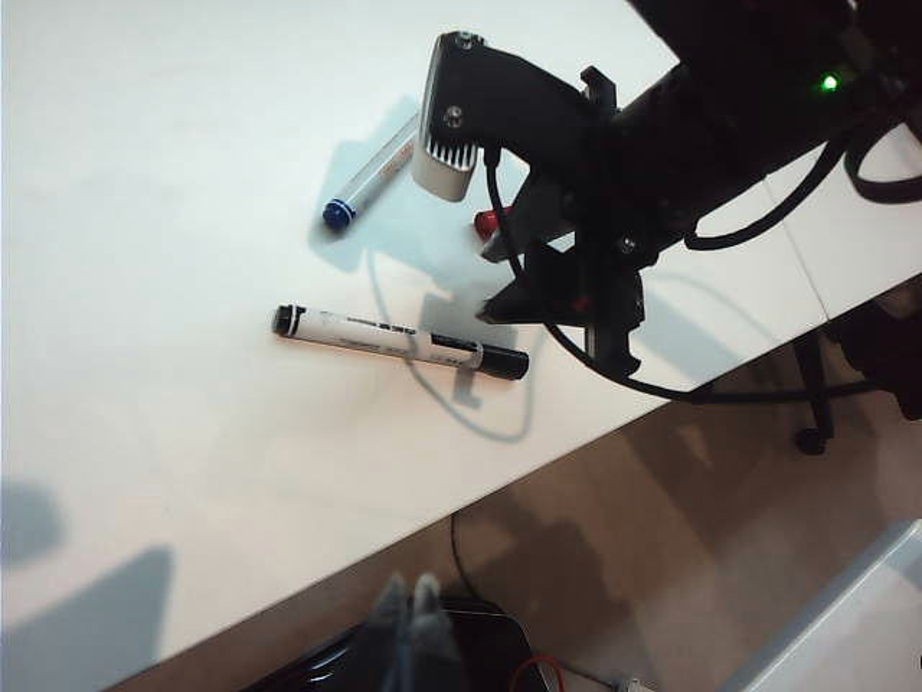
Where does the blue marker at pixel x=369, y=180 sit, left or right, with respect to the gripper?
left
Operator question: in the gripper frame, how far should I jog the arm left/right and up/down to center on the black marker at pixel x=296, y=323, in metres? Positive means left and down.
0.081, 0.067
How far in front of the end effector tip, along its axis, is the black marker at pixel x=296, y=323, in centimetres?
22.4
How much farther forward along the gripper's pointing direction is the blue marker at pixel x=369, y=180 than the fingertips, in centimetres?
30.8
